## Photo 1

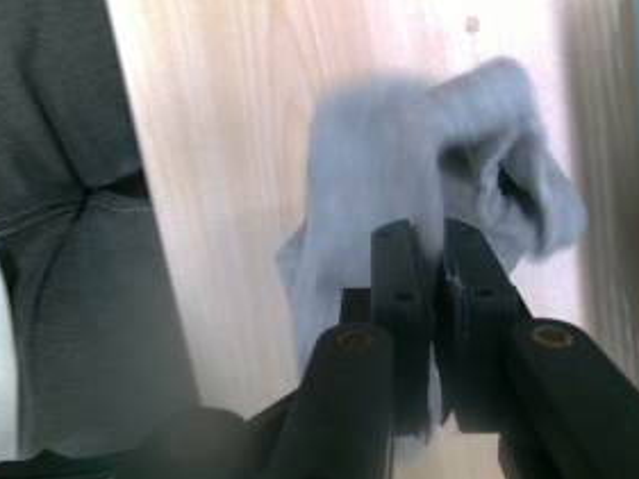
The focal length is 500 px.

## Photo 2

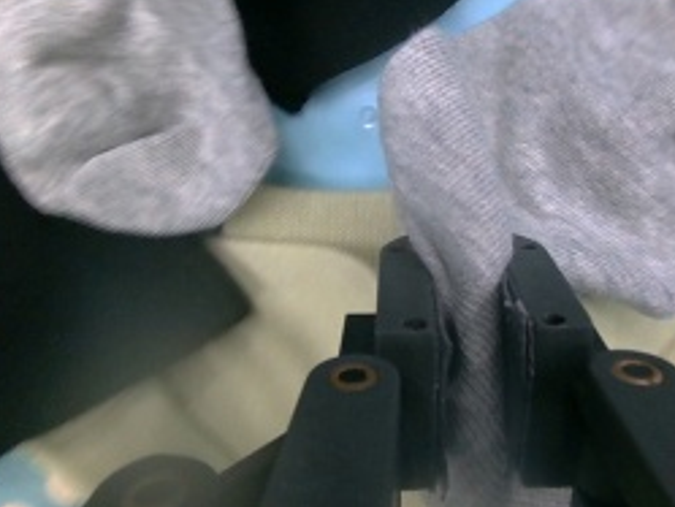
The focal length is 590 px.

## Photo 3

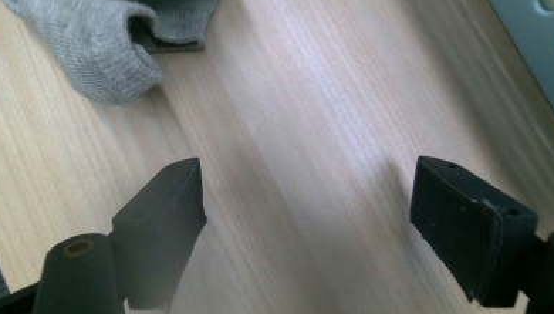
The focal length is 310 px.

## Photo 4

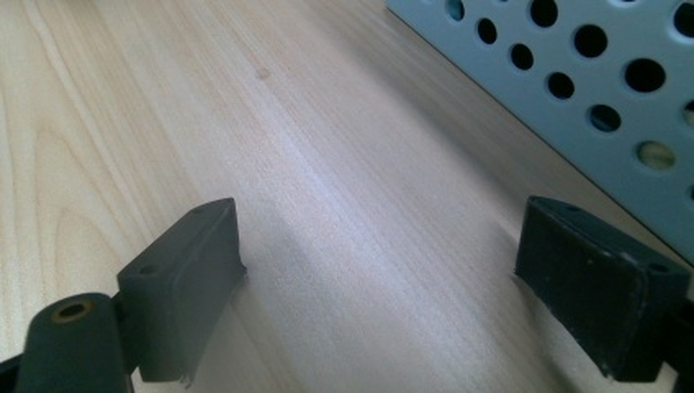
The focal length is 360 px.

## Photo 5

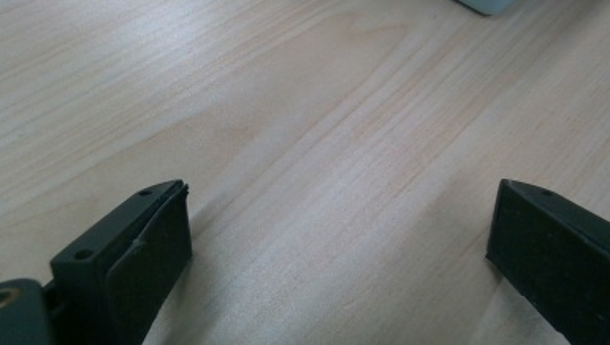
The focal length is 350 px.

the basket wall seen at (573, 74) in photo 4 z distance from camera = 9.9 centimetres
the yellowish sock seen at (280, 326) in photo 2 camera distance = 14.7 centimetres
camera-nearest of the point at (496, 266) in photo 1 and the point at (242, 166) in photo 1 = The point at (496, 266) in photo 1
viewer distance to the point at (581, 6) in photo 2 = 11.2 centimetres
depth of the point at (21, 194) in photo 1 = 33.3 centimetres
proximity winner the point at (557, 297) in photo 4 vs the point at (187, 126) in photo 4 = The point at (557, 297) in photo 4
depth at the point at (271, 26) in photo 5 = 14.2 centimetres
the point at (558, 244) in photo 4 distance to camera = 7.4 centimetres
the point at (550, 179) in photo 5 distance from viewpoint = 11.1 centimetres
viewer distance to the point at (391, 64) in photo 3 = 11.7 centimetres
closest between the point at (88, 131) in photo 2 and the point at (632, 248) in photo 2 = The point at (632, 248) in photo 2
